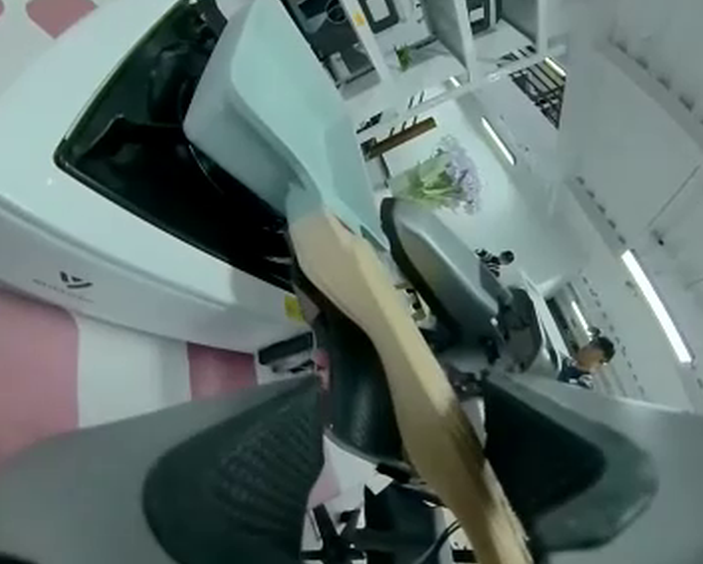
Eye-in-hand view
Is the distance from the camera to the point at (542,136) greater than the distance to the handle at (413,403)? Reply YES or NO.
YES
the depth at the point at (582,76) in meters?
around 1.74 metres
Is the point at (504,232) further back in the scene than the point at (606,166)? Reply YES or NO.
YES
